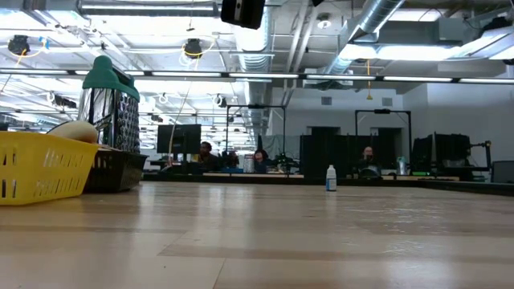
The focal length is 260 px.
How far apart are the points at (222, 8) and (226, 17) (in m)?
0.011
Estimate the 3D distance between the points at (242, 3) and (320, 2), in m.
0.128
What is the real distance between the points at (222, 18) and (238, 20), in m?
0.033
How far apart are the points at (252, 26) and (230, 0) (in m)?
0.060
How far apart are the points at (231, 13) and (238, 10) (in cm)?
2.7
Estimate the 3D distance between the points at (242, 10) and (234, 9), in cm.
2.4
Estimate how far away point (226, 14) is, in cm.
32.0
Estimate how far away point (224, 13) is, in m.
0.317
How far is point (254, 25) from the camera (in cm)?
28.6
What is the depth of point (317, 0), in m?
0.361
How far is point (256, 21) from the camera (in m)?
0.286
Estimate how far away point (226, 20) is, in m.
0.308
